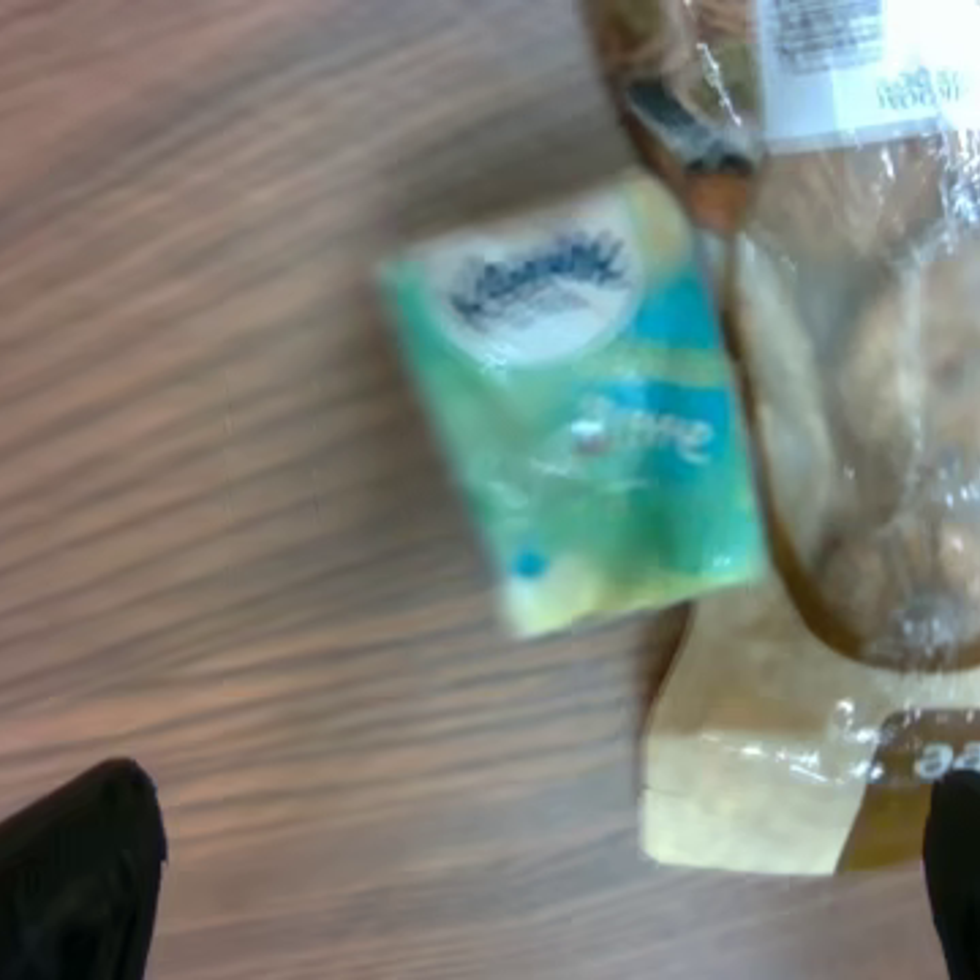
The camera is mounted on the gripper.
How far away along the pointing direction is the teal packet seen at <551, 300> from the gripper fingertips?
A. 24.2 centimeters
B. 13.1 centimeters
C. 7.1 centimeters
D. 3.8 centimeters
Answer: C. 7.1 centimeters
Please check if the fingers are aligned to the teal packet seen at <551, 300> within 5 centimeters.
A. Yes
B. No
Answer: A. Yes
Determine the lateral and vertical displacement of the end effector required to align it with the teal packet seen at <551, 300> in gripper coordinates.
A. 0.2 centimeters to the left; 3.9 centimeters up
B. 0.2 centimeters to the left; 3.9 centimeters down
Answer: A. 0.2 centimeters to the left; 3.9 centimeters up
